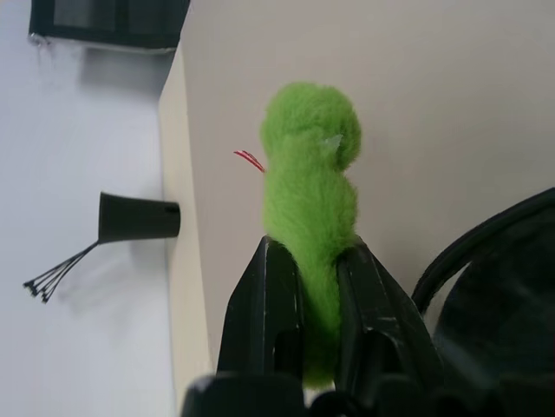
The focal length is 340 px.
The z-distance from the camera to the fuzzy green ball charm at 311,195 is 7.8 centimeters.
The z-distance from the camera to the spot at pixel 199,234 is 47.1 centimeters.
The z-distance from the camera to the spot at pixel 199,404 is 4.9 centimeters.
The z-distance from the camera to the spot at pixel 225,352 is 6.0 centimeters.
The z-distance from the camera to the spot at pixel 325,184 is 8.0 centimeters.
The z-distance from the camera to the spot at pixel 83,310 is 55.2 centimeters.
